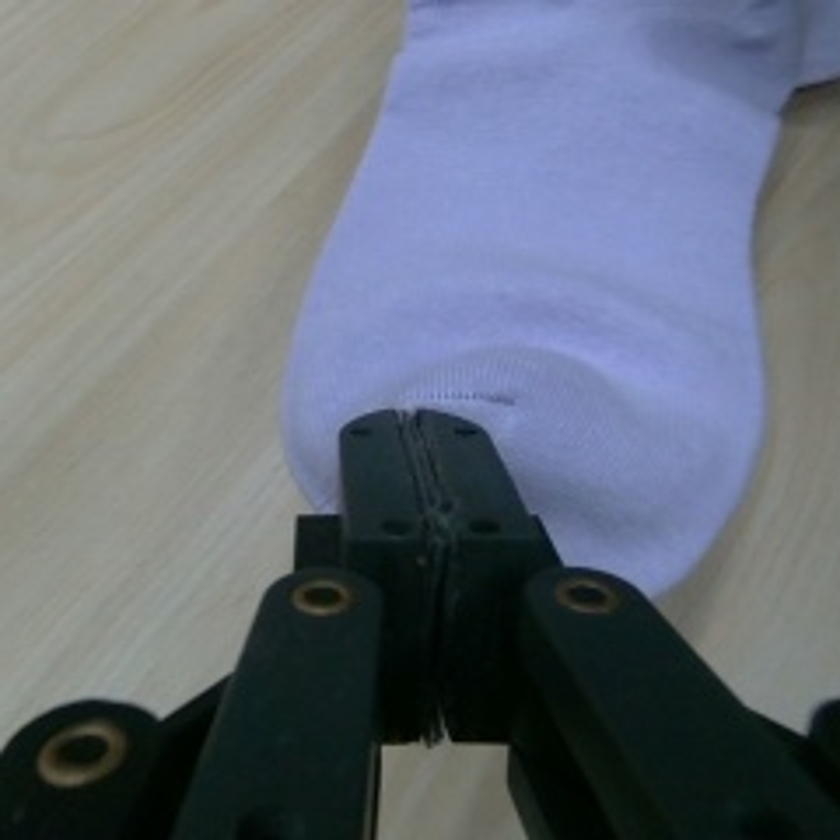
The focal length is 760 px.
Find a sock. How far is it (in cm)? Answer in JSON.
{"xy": [530, 295], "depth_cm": 15.9}
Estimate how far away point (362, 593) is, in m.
0.07
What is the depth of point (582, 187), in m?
0.18
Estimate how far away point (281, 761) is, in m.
0.05
